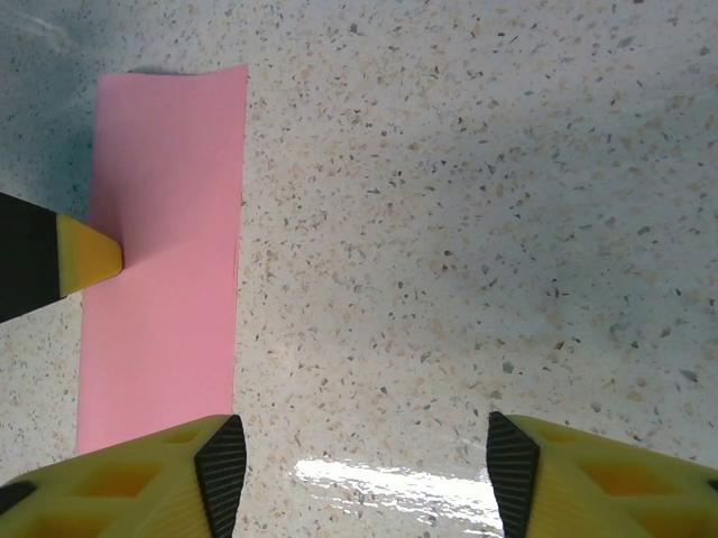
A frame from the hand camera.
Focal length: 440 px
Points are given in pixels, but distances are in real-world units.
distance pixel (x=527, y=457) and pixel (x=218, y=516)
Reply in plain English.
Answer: distance from pixel (x=527, y=457) to pixel (x=218, y=516) is roughly 5.6 centimeters
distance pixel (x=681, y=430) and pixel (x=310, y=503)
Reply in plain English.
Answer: distance from pixel (x=681, y=430) to pixel (x=310, y=503) is roughly 13.5 centimeters
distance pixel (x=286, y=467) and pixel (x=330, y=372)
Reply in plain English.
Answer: distance from pixel (x=286, y=467) to pixel (x=330, y=372) is roughly 4.7 centimeters
